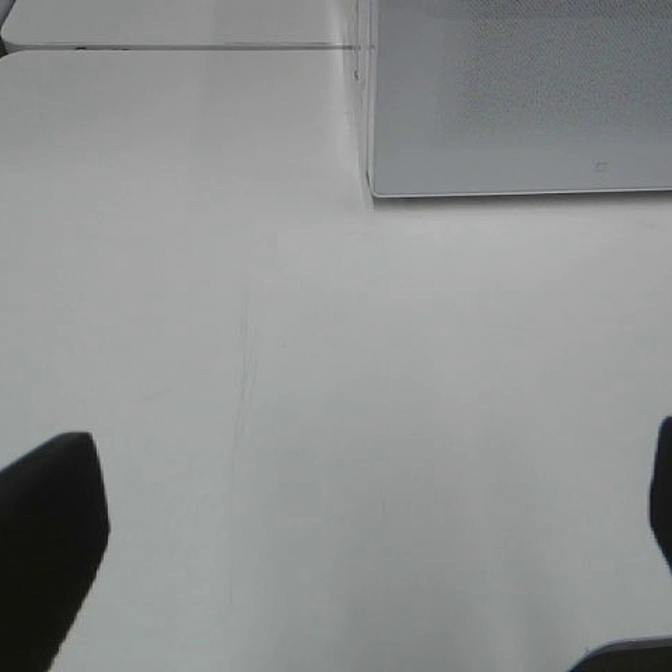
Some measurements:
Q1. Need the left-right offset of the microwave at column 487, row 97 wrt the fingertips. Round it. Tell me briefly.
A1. Looks like 8 centimeters to the right.

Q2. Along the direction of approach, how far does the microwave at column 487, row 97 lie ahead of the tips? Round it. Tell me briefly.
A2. 41 centimeters along the approach axis.

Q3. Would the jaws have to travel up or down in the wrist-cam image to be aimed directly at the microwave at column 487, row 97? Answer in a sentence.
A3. The gripper should go up.

